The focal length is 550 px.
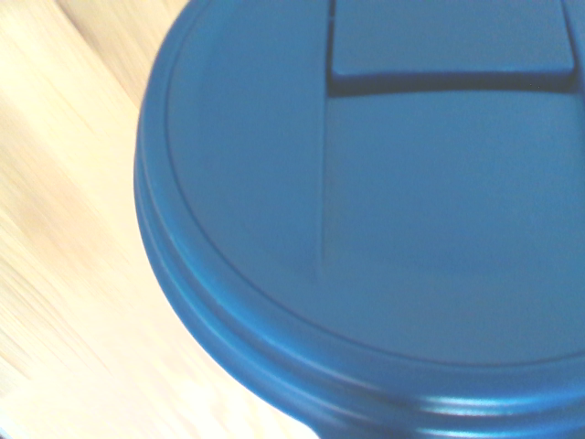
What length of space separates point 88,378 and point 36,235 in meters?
0.107

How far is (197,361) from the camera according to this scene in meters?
0.392

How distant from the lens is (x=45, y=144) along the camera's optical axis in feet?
1.091

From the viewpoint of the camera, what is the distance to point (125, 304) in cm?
36.9

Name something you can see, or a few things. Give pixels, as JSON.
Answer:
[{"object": "blue lid", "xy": [384, 202]}]

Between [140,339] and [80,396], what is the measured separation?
0.060 meters

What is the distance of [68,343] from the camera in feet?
1.225

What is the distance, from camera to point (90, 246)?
35.4 cm

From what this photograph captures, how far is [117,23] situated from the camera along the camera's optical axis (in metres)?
0.321

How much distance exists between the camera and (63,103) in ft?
1.076

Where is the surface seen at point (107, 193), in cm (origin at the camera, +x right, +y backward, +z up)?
(-11.6, -34.6, 1.3)

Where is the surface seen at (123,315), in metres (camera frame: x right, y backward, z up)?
(-0.113, -0.372, -0.068)

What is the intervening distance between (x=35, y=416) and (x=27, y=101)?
216 millimetres

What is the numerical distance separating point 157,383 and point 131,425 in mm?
40

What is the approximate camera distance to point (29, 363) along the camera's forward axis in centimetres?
37.3
